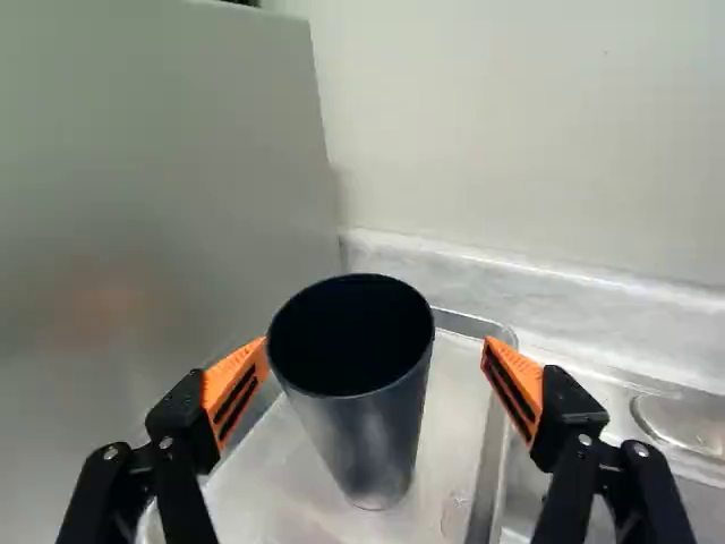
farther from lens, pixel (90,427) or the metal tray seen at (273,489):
The metal tray seen at (273,489)
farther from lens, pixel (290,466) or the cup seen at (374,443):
Pixel (290,466)
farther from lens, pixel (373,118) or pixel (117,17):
Pixel (373,118)
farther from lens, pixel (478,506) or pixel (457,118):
Pixel (457,118)
